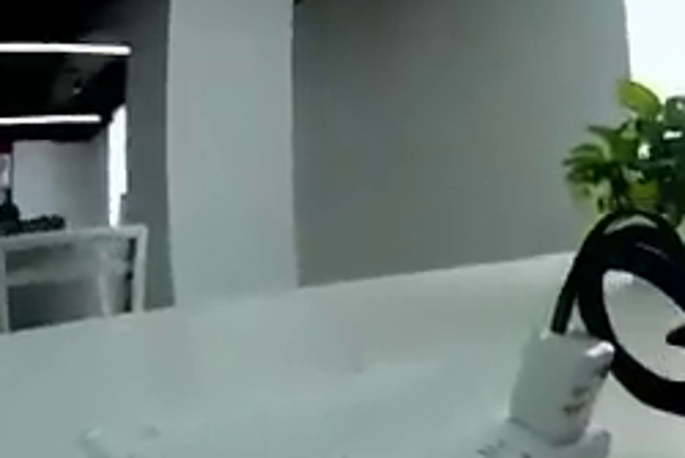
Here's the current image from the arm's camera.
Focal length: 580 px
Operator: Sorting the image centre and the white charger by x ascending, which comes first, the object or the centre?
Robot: the centre
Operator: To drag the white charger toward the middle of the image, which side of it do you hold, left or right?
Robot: left
